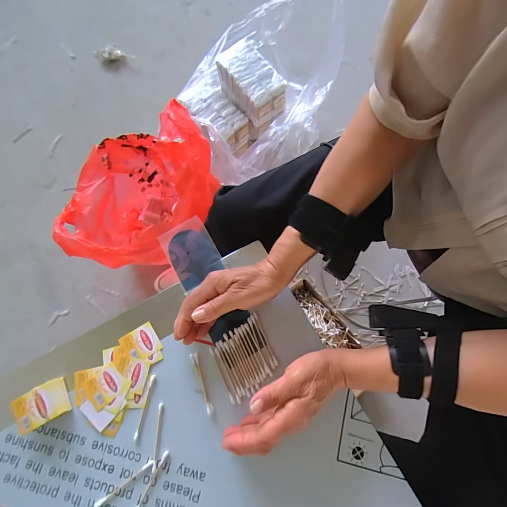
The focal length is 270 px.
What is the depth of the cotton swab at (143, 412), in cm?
33.1
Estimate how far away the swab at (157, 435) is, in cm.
32.4
